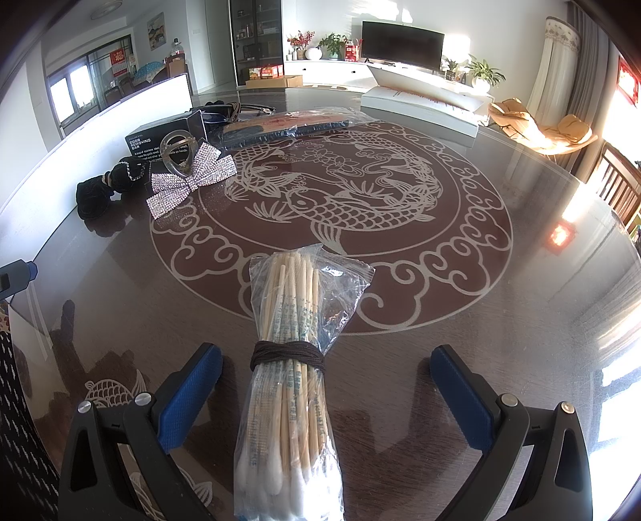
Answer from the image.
From this vantage point, how far off is pixel column 375, row 150? -> 233 millimetres
How far is pixel column 462, row 279 from me, looking through this camera? -> 137 millimetres
How much distance separates the camera from pixel column 450, row 99? -> 326 millimetres
How much deeper does pixel column 365, row 81 sit in the image than pixel column 178, row 412? -> 1978 millimetres
